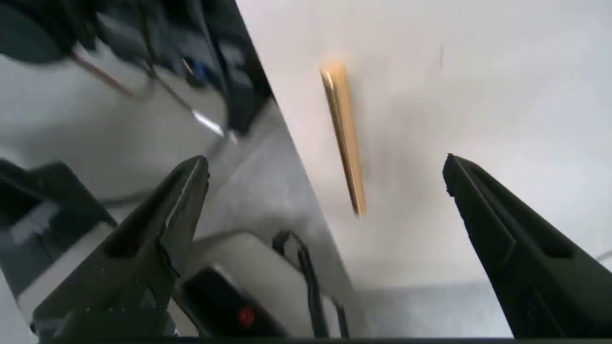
What's the distance to the surface at (202, 275) from the camera position?
[1] 122 cm
[2] 73 cm
[3] 203 cm
[4] 44 cm
[2]

How far does the surface at (235, 240) lie from the point of view of this shot?
[1] 46 cm
[2] 79 cm
[2]

As seen in the photo, which lies farther from the camera: the surface at (71, 217) or the surface at (322, 280)?
[1] the surface at (322, 280)
[2] the surface at (71, 217)
[1]

Please tell me the depth of the surface at (54, 173) as seen from the camera.
[1] 83 cm
[2] 55 cm
[3] 36 cm
[4] 125 cm
[2]

What is the distance between the surface at (322, 280) and the surface at (407, 316), measured point to point?
[1] 41 cm
[2] 21 cm
[2]

Does the surface at (279, 187) or the surface at (407, 316) sit farther from the camera?
[1] the surface at (279, 187)
[2] the surface at (407, 316)
[1]

Let me check the distance from the surface at (71, 217) to the surface at (279, 187).
[1] 54 cm
[2] 95 cm
[1]

How far would I have to move to get from the surface at (235, 240) to the surface at (202, 275) in a straight line?
[1] 11 cm
[2] 7 cm
[3] 3 cm
[4] 4 cm
[1]

